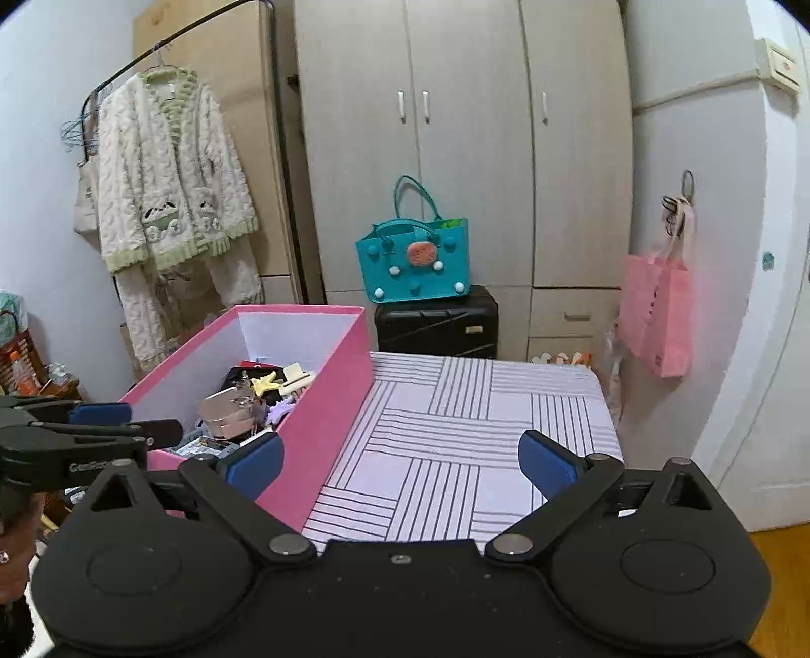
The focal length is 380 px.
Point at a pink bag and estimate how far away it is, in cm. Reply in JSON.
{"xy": [658, 309], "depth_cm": 77.6}
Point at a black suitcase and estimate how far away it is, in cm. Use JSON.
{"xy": [438, 321], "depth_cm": 105.7}
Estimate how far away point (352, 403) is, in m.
0.444
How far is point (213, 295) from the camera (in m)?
1.430
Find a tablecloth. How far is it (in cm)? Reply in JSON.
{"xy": [481, 430], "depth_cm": 42.5}
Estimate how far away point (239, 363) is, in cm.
53.2
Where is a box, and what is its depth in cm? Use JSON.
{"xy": [324, 405], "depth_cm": 36.2}
